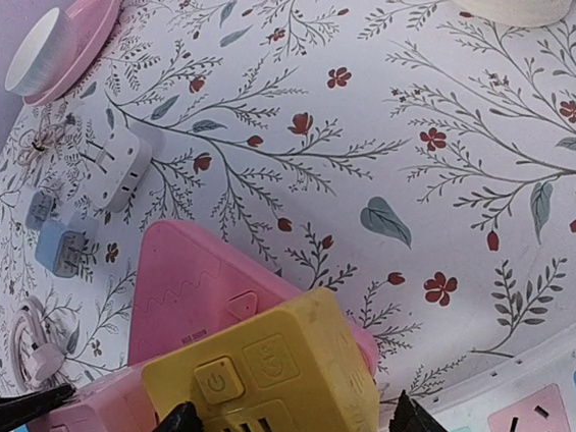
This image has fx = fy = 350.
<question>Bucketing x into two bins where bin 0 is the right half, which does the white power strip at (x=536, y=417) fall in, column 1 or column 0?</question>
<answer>column 0</answer>
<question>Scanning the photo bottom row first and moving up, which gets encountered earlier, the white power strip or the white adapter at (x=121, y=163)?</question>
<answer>the white power strip</answer>
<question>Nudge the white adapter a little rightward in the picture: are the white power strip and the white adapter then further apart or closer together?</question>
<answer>closer together</answer>
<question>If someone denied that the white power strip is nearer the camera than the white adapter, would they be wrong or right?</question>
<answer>wrong</answer>
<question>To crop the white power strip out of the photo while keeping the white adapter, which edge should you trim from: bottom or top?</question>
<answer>bottom</answer>
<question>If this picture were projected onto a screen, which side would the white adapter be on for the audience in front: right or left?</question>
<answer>left</answer>
